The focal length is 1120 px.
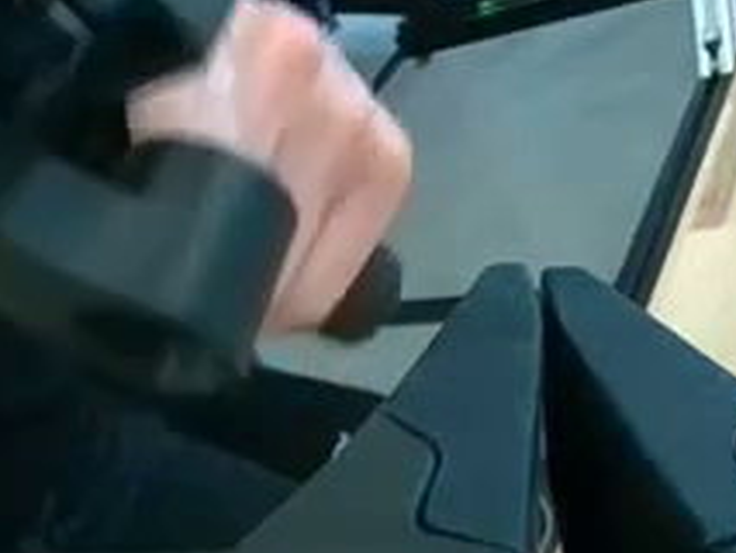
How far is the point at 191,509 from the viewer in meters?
0.842

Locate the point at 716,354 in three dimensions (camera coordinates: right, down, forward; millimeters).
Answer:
(136, 30, 433)

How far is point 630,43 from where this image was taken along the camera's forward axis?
0.673 meters

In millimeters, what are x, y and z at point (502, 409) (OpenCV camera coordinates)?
(9, 9, 76)

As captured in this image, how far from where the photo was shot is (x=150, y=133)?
19.3 cm

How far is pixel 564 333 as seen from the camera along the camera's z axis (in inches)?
3.57

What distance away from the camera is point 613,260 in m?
0.532

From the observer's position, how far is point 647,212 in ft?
1.726

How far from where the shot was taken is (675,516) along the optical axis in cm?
6.8

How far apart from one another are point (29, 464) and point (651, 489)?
790 mm

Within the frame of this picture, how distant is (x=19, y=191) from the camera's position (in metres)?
0.178

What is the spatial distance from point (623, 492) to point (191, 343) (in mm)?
116

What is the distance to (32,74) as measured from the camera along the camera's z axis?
0.178m

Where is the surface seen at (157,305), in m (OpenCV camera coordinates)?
(-0.033, 0.004, 0.181)
